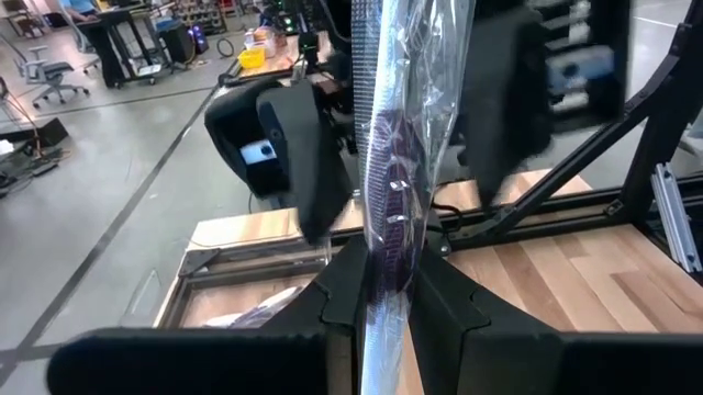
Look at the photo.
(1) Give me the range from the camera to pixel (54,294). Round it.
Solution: around 74 in
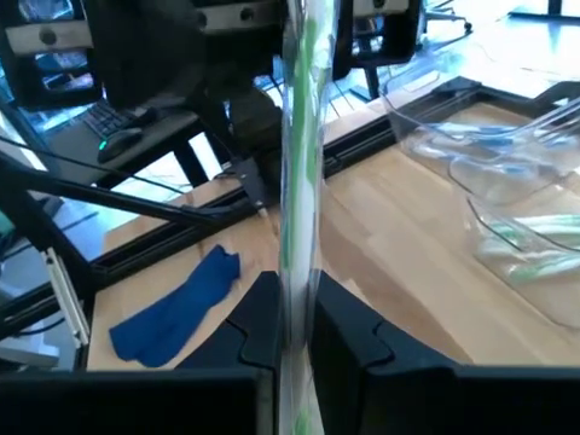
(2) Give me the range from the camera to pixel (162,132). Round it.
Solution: around 37 in
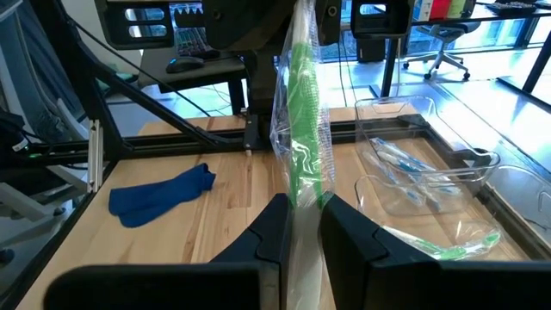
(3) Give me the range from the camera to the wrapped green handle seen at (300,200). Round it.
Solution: around 4 in
